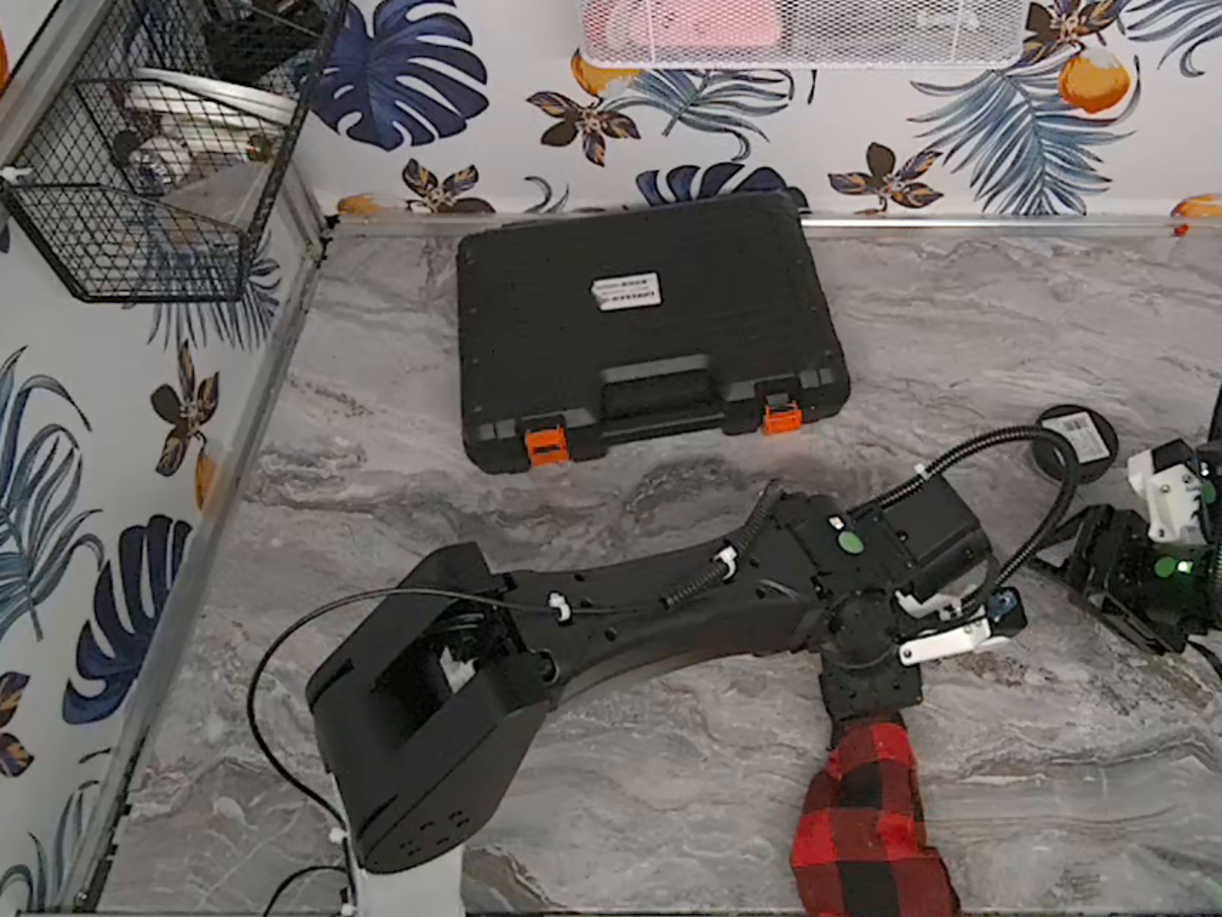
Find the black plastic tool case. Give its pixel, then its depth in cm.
(580, 336), 108.2 cm
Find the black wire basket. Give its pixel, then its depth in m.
(137, 149), 0.853 m
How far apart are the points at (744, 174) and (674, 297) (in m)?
0.23
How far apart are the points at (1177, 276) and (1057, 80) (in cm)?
26.4
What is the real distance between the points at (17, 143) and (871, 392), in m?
0.74
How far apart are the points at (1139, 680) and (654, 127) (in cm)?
74.2
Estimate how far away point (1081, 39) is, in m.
1.08
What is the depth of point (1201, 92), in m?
1.13
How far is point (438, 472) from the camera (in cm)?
103.2
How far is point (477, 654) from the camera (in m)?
0.51
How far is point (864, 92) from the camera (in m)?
1.14
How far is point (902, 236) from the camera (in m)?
1.27
